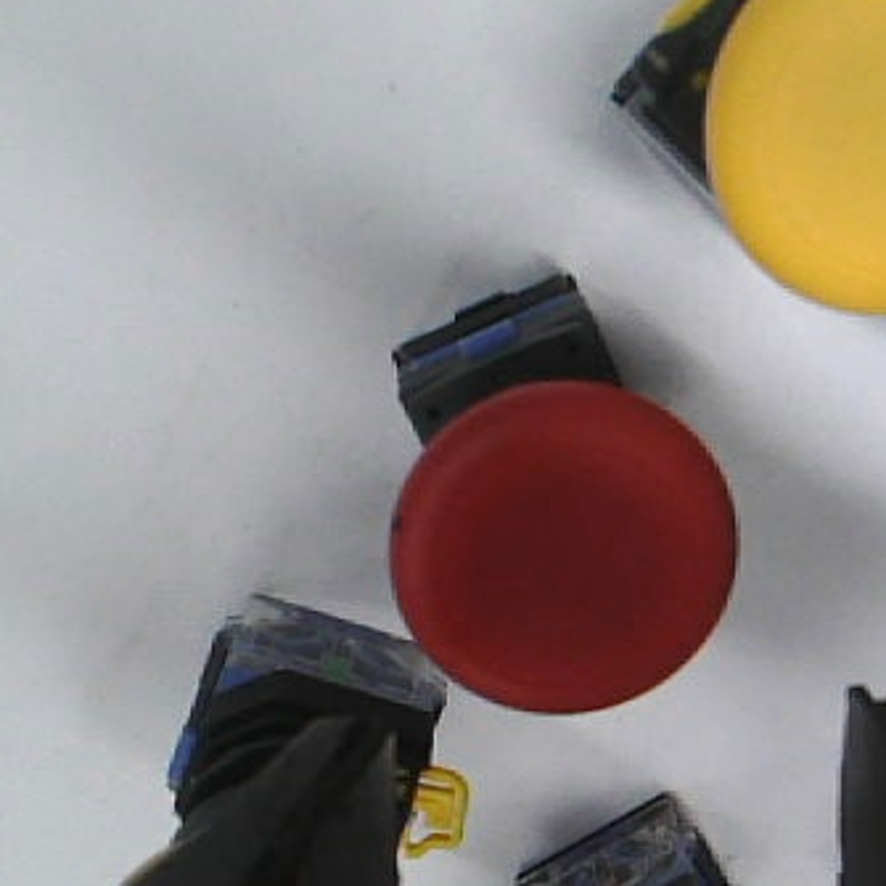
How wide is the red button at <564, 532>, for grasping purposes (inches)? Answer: Around 1.5 inches across.
